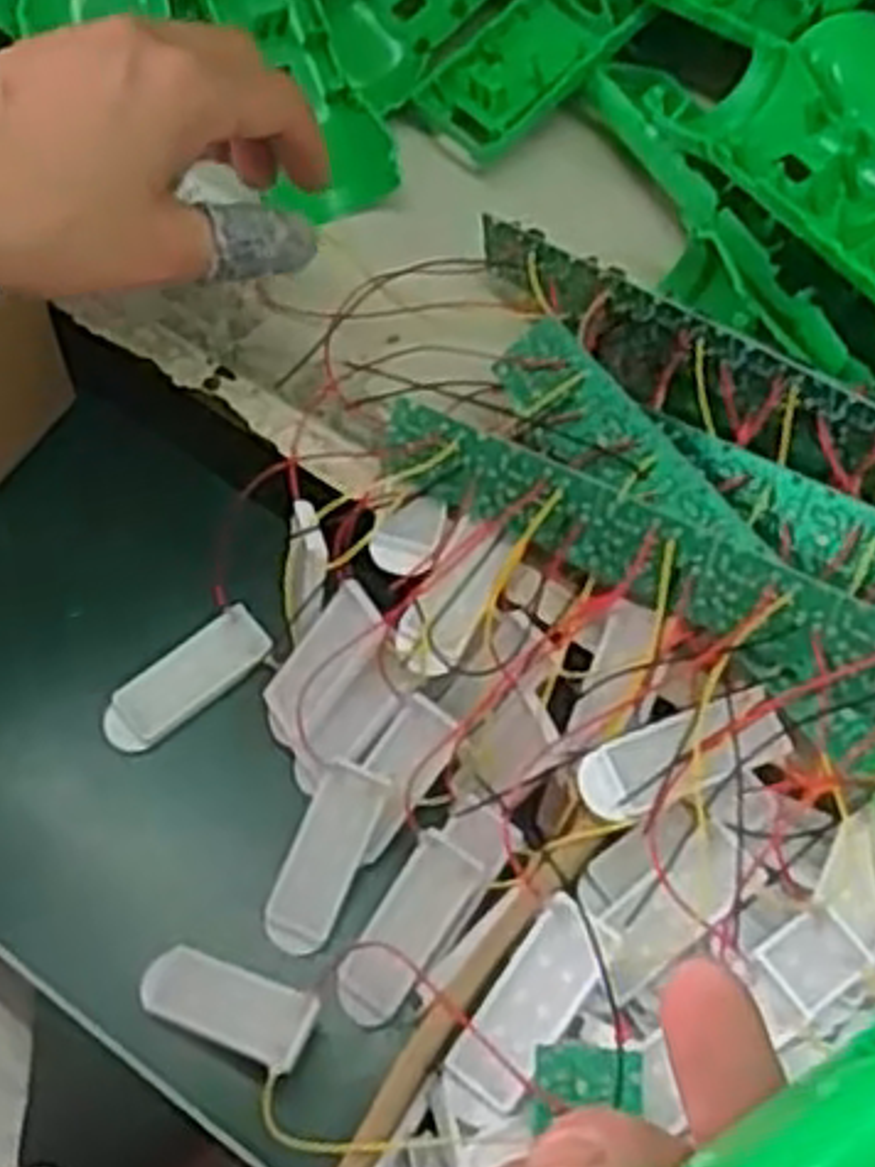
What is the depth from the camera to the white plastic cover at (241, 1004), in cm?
42.6
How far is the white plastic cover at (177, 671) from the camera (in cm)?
49.0
